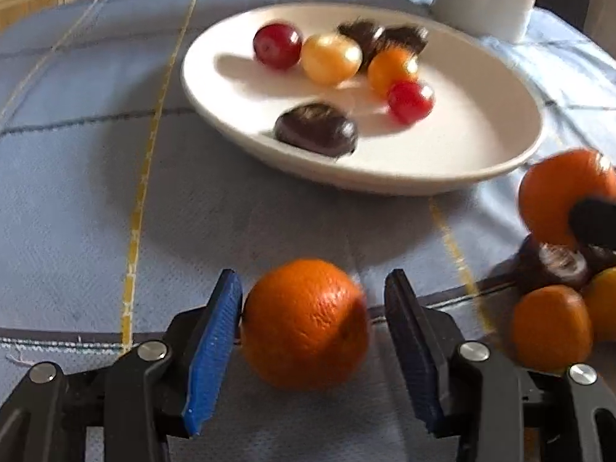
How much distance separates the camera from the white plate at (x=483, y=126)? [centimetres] 25.5 cm, roughly.
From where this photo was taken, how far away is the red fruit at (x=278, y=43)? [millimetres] The red fruit at (x=278, y=43) sits about 265 mm away.
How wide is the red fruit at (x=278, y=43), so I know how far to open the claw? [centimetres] Looks like 3.6 cm.
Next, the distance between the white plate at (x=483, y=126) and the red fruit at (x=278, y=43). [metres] That's roughly 0.162 m.
